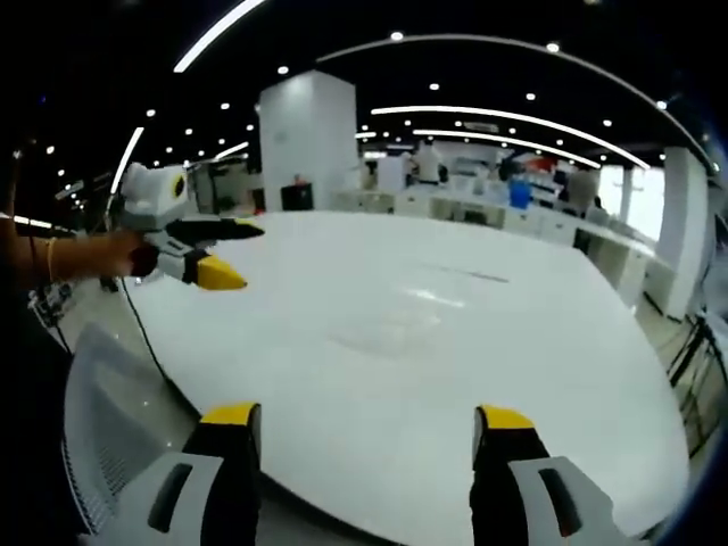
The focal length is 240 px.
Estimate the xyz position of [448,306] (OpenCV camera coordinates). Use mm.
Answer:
(160, 32, 444)

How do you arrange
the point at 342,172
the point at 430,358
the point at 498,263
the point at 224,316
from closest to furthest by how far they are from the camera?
the point at 430,358, the point at 224,316, the point at 498,263, the point at 342,172

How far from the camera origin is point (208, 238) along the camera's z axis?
0.792 ft

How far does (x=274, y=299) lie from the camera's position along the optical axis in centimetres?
47.7

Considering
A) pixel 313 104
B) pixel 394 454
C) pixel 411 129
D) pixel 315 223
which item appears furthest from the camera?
pixel 411 129

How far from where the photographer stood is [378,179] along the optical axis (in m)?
2.303

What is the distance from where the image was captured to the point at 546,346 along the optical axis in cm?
32.1

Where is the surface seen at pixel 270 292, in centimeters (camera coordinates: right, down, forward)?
(-21.0, 0.7, 50.3)

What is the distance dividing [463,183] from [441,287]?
2022 millimetres

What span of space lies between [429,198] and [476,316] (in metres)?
2.021

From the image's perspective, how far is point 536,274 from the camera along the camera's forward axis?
57.8 centimetres

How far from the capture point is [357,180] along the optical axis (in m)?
2.385

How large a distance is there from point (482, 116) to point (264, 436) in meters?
5.322

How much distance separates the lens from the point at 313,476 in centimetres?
17.9

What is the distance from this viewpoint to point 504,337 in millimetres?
355

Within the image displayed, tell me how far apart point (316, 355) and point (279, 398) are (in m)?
0.091

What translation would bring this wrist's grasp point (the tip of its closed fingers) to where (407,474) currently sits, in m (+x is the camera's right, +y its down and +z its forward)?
(0.030, 0.124, 0.052)

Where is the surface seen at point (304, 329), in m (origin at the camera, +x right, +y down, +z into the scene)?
(-0.103, 0.067, 0.392)

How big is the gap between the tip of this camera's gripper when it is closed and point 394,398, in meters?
0.161

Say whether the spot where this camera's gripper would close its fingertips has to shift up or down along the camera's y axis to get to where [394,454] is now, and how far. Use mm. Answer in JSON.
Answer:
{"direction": "down", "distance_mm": 112}

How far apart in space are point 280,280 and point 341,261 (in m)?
0.182

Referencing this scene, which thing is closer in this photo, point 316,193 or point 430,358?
point 430,358

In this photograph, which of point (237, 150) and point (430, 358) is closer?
point (430, 358)

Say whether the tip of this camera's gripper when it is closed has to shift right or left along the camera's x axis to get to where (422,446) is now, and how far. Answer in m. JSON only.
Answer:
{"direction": "right", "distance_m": 0.048}

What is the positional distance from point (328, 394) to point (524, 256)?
0.781 meters

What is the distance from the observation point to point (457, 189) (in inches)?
83.08
